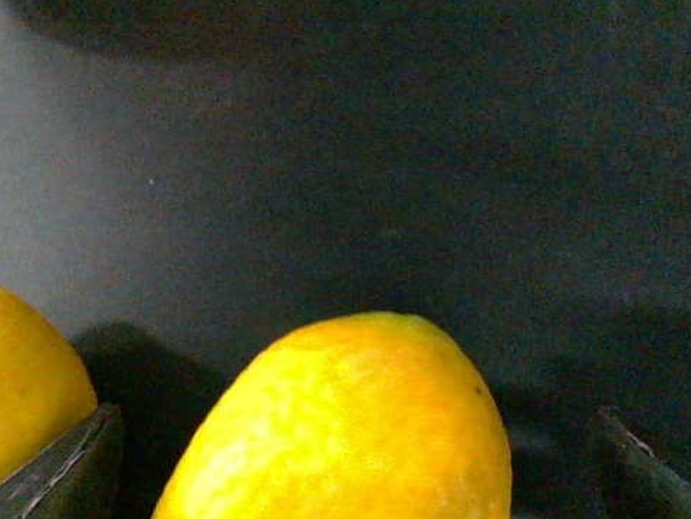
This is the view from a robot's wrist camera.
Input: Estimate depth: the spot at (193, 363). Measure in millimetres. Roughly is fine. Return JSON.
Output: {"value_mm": 127}
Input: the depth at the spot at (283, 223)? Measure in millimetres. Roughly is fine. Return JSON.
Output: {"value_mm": 135}
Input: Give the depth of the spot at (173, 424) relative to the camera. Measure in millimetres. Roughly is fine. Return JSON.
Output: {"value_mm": 122}
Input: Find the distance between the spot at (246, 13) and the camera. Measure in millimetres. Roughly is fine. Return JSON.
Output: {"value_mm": 151}
